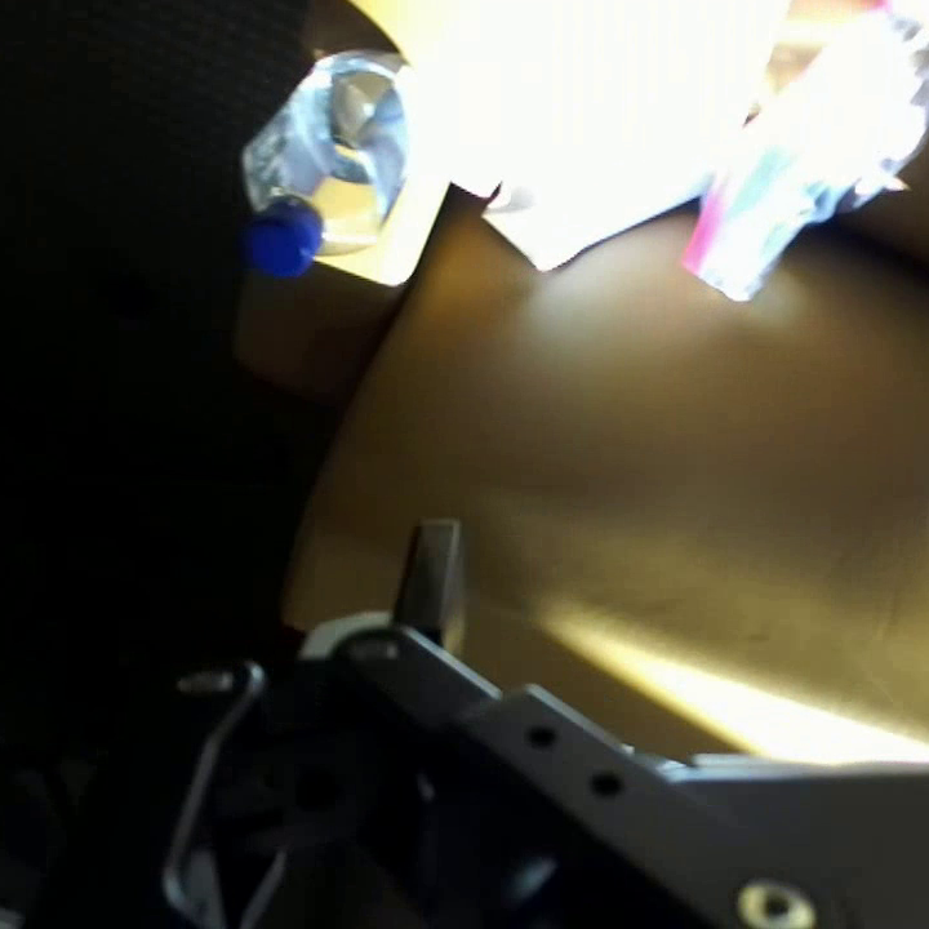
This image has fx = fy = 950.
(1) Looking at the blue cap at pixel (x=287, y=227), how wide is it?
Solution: 3.4 cm
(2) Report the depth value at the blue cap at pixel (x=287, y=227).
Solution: 42.1 cm
